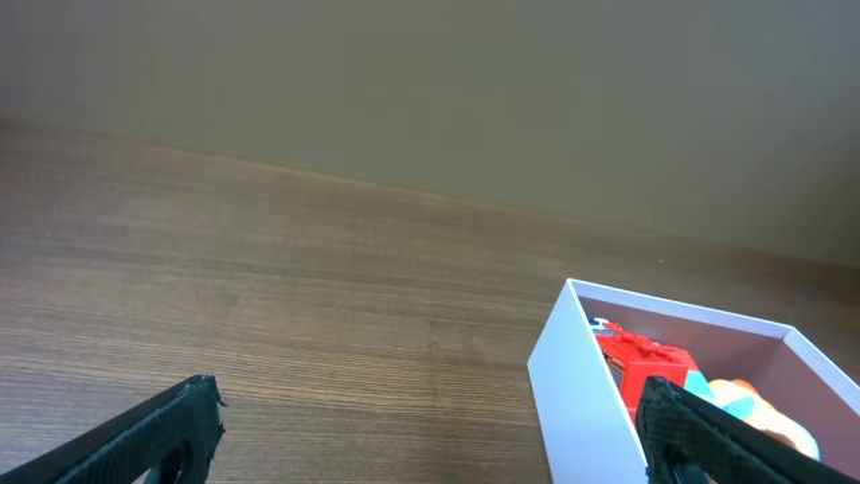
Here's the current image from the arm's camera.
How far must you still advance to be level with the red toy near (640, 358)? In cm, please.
The red toy near (640, 358) is 13.7 centimeters ahead.

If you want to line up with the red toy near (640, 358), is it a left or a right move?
Confirmed: right.

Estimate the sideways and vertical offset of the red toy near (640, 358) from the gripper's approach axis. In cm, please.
Move the gripper 12.9 centimeters right and 10.7 centimeters down.

